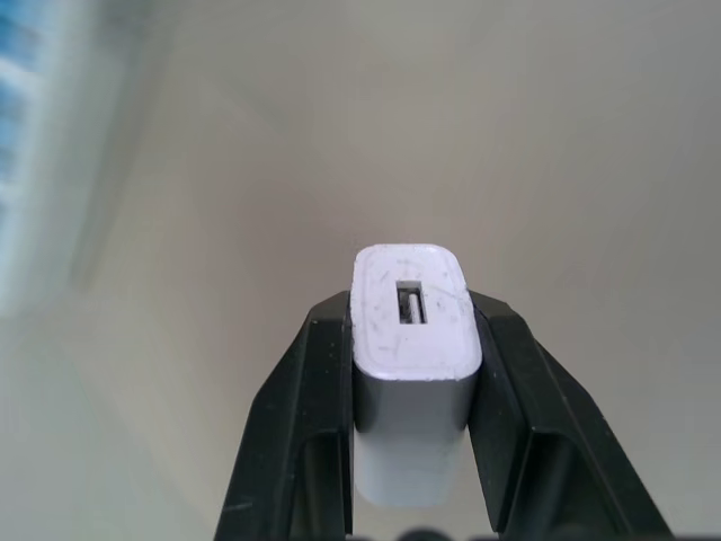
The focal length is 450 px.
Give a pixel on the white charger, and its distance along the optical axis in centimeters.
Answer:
[411, 371], 7.4 centimeters

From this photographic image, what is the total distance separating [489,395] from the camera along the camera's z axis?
7.3cm

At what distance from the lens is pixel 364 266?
0.313 ft

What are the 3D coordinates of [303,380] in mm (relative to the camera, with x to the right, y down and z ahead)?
(-9, 17, 68)

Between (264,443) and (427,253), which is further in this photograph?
(427,253)

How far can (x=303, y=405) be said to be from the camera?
0.065 m

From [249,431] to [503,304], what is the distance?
0.172 ft

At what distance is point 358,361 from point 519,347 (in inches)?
1.07

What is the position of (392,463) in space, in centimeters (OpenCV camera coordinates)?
(0.7, 3.9, 9.1)

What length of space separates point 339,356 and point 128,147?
0.480 ft

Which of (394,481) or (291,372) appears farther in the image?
(394,481)

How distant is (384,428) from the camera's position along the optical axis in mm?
82

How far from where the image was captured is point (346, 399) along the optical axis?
65mm

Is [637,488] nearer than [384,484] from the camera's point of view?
Yes

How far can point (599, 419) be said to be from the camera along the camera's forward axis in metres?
0.065

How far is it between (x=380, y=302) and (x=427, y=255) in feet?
0.058

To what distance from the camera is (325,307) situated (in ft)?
0.290

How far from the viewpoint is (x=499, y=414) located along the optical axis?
69 mm
